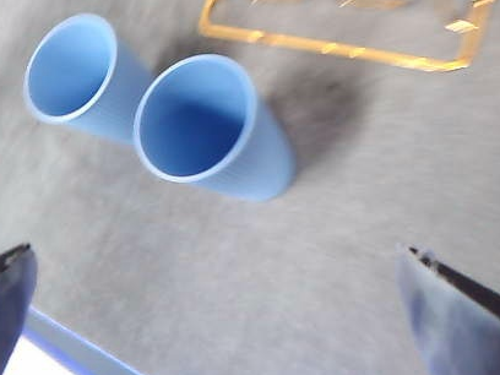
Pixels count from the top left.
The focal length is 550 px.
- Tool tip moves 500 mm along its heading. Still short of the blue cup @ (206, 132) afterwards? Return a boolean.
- False
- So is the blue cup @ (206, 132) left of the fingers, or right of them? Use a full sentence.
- The blue cup @ (206, 132) is positioned to the gripper's left.
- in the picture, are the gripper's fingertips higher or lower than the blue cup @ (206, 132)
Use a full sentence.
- In the picture, the gripper's fingertips appear lower than the blue cup @ (206, 132).
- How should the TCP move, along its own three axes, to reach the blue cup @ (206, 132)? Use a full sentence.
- In the end effector's own frame, reaching the blue cup @ (206, 132) takes a move of 15 mm to the left, 63 mm down and 275 mm forward.
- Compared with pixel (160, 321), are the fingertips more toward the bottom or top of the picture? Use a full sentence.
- The fingertips are nearer the top of the picture than pixel (160, 321).
